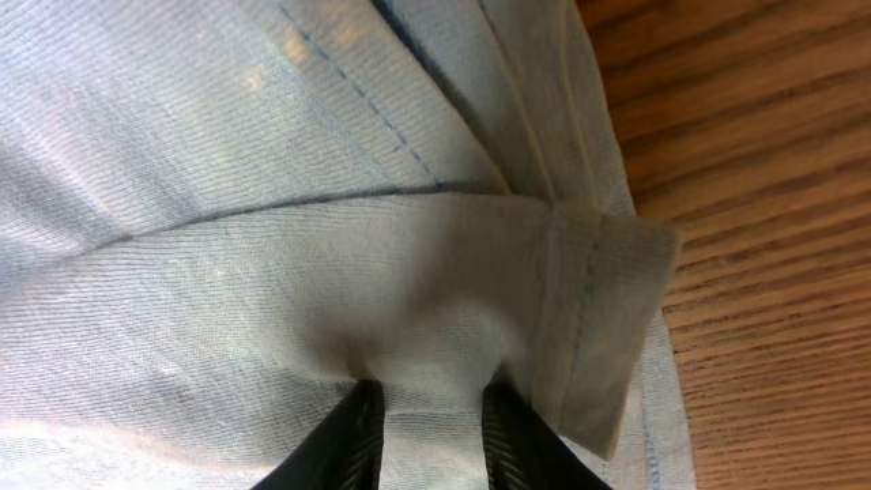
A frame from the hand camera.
Query: State the up/down offset of the cloth @ (316, 203) from the gripper's pointing line in the gripper's frame. Write numbers in words.
Result: Up by five centimetres
Query: Is the cloth @ (316, 203) leftward or rightward of the gripper?
Result: Left
